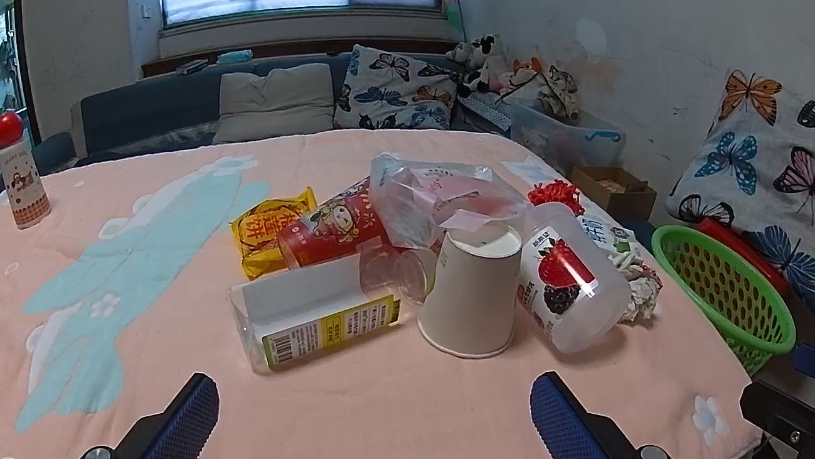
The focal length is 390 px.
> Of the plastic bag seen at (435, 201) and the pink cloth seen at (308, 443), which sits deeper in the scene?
plastic bag
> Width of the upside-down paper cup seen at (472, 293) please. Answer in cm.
5.7
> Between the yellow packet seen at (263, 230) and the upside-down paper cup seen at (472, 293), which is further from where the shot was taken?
yellow packet
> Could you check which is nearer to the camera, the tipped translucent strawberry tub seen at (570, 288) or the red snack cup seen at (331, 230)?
tipped translucent strawberry tub
